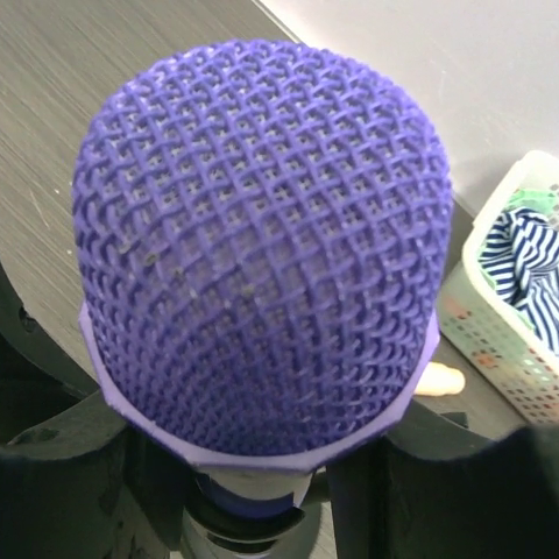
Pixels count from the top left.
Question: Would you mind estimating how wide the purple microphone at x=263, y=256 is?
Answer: Approx. 4.9cm.

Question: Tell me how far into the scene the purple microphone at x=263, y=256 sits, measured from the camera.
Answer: Approx. 6.2cm.

